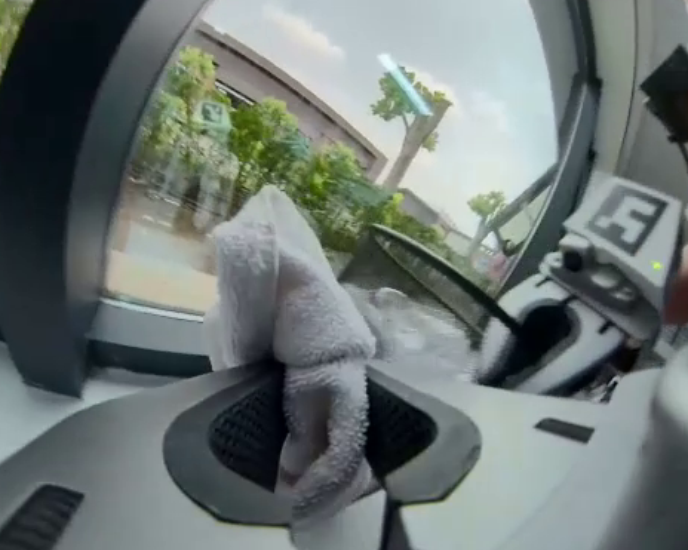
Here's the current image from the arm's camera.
<question>Point to any cloth, then give the depth in meters.</question>
<answer>column 288, row 315, 0.096 metres</answer>
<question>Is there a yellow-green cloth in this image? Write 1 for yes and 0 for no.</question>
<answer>0</answer>
<question>Work out how far pixel column 315, row 320 is from the camera's viewpoint.</question>
<answer>0.096 metres</answer>
